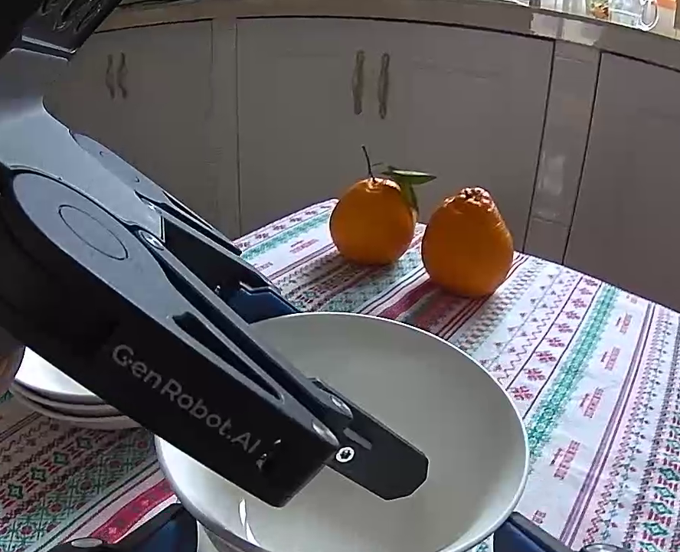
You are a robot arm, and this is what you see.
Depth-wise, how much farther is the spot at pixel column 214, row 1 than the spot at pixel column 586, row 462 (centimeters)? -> 96.2
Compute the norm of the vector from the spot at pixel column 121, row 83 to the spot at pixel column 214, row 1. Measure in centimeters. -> 45.3
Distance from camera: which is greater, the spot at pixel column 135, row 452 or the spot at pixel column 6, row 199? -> spot at pixel column 135, row 452
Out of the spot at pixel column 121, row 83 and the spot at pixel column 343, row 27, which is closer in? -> spot at pixel column 343, row 27
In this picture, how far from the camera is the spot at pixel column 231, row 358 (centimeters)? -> 10.8
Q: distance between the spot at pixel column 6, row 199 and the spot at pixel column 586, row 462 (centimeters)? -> 33.5
